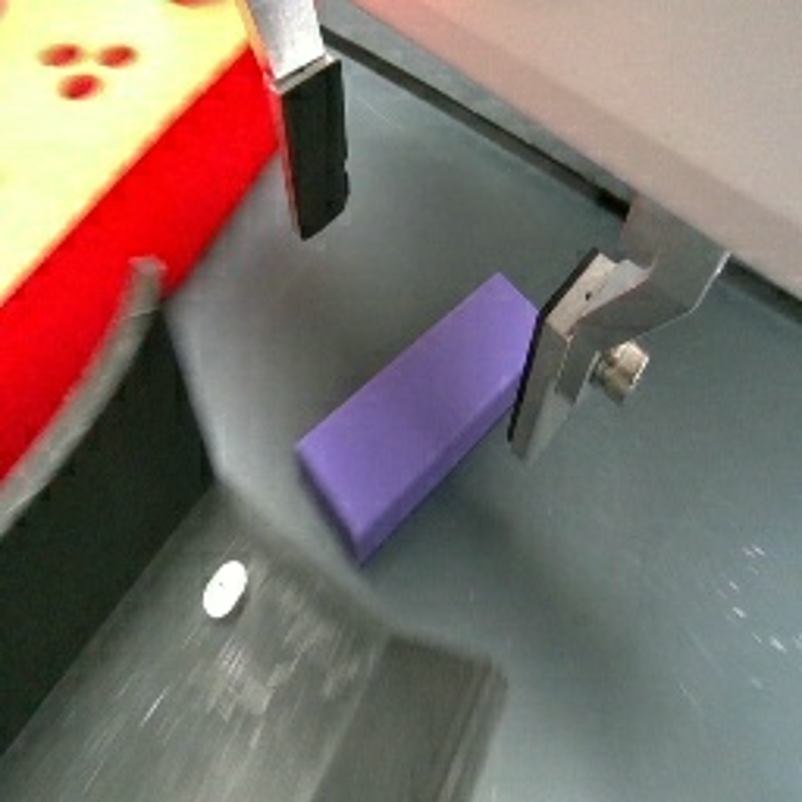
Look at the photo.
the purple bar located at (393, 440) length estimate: 9.9 cm
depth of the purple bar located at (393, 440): 16.0 cm
